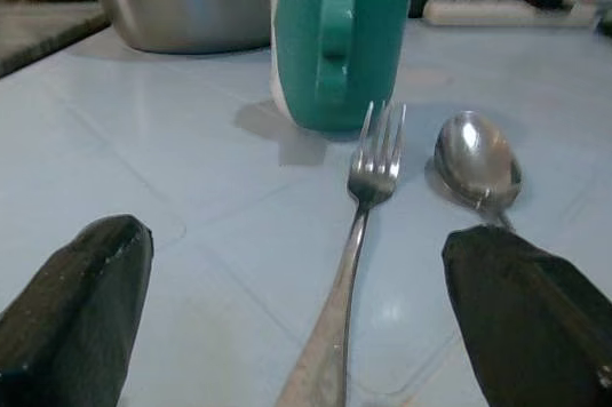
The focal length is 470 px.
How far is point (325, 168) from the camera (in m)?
0.257
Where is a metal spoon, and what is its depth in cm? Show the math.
Pixel: (477, 166)
Endpoints: (438, 136), (518, 190)
Span in the image = √((518 − 438)² + (190 − 136)²) = 97 px
Actual span ≈ 5.0 cm
Distance = focal length × actual span / span in the image = 470 × 5.0 / 97 = 24.2 cm
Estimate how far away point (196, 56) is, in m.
0.482
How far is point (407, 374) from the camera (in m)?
0.141
